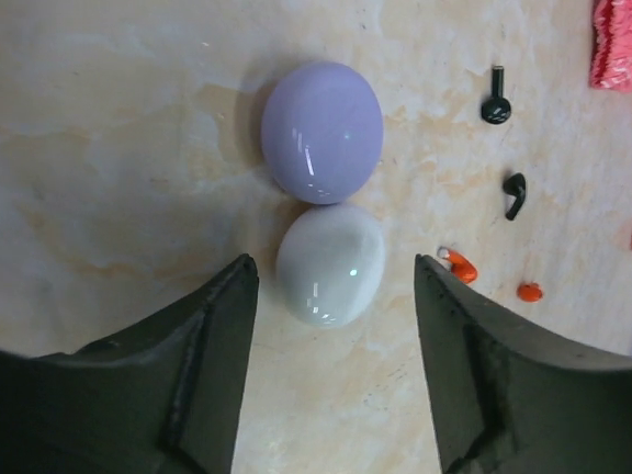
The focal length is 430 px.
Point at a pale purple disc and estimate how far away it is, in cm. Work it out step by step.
Position in the image: (322, 117)
Edges: (322, 63), (322, 203)
Apparent size = 203 - 63 = 140 px
Actual size ≈ 4.7 cm
Depth = focal length * actual size / apparent size = 430 * 4.7 / 140 = 14.4 cm
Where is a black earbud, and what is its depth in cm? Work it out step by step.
Position in the image: (497, 106)
Edges: (495, 66), (495, 124)
Apparent size = 124 - 66 = 58 px
Actual size ≈ 3.3 cm
Depth = focal length * actual size / apparent size = 430 * 3.3 / 58 = 24.5 cm
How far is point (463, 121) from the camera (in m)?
0.23
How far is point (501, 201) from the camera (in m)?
0.28
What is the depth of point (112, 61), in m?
0.11
